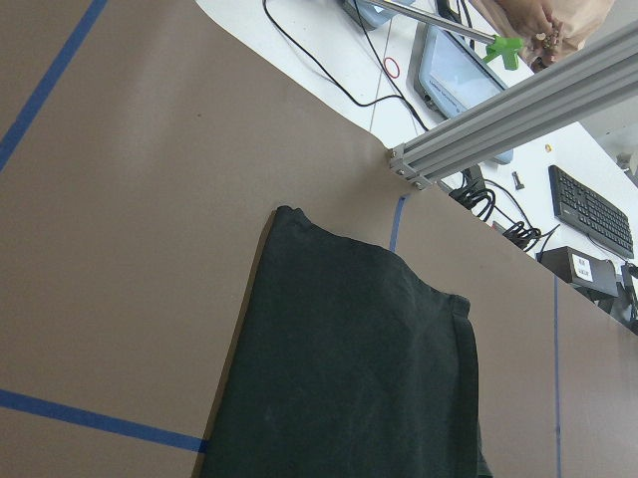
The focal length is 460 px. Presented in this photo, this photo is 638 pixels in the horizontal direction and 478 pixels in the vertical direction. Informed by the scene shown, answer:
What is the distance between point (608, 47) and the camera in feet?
1.36

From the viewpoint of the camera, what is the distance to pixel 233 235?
1.470ft

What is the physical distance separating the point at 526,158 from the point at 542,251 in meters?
0.24

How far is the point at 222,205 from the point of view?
17.65 inches

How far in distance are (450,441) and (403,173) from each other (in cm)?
33.8

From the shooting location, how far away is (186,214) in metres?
0.42

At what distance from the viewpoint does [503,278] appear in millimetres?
727

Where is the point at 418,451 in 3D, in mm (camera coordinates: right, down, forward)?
(111, 236, 519)

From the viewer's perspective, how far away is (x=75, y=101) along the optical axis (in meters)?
0.39

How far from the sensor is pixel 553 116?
47.6 cm

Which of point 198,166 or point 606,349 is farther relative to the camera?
point 606,349

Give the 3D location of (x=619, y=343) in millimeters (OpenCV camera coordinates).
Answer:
(606, 205, 933)

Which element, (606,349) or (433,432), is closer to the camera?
(433,432)

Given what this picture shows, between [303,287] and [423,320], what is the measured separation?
0.18m

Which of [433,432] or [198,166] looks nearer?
[198,166]

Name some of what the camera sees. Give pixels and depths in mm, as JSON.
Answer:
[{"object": "aluminium post", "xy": [518, 111], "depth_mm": 488}]

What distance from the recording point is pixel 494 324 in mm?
682

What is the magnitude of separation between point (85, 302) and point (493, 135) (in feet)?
1.45
